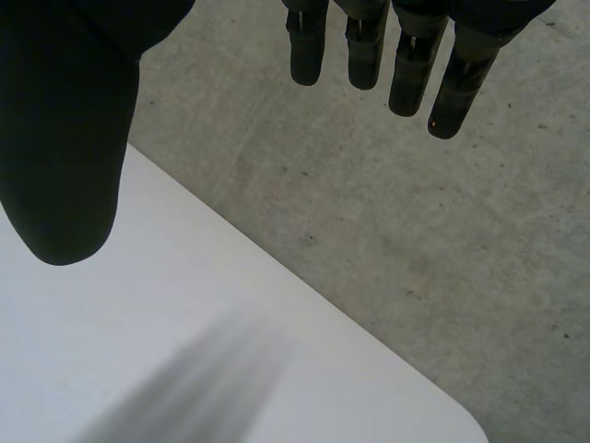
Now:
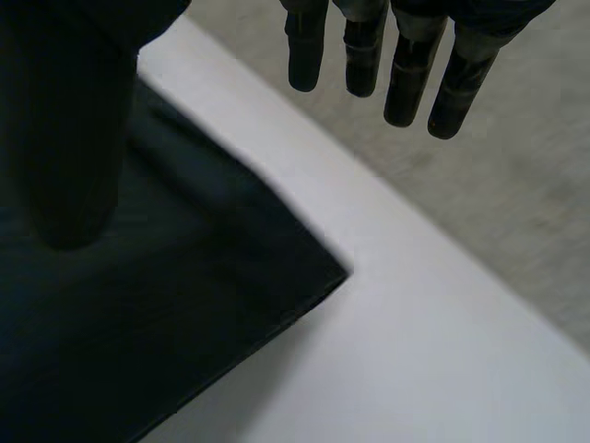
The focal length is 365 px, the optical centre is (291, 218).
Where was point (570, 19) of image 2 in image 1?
[408, 130]
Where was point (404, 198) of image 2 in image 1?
[296, 275]
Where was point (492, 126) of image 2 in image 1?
[363, 211]
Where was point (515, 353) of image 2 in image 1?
[397, 415]
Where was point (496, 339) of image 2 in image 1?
[380, 404]
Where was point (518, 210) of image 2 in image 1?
[391, 282]
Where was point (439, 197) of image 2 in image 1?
[326, 273]
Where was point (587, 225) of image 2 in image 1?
[443, 292]
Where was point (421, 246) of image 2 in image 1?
[312, 323]
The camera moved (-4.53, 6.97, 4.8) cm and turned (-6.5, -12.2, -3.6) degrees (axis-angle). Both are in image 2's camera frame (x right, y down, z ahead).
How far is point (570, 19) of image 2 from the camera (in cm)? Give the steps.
Match in image 1: (408, 130)
Lens distortion: small
Without the rotation = (408, 130) rotated by (6.5, 12.2, 3.6) degrees = (516, 84)
Parallax in y = 84 − 19 = 65 px
Pixels from centre = 84 − 218 = -134 px
Depth = (focal length × move down − pixels from centre × move ahead) ÷ parallax = (365 × 6.97 − (-134) × 4.8) ÷ 65 = (2544.05 − (-643.2)) ÷ 65 = 3187.25 ÷ 65 = 49.0 cm
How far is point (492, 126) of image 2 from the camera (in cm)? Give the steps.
Match in image 1: (363, 211)
Lens distortion: small
Without the rotation = (363, 211) rotated by (6.5, 12.2, 3.6) degrees = (451, 175)
Parallax in y = 175 − 126 = 49 px
Pixels from centre = 175 − 218 = -43 px
Depth = (focal length × move down − pixels from centre × move ahead) ÷ parallax = (365 × 6.97 − (-43) × 4.8) ÷ 49 = (2544.05 − (-206.4)) ÷ 49 = 2750.45 ÷ 49 = 56.1 cm
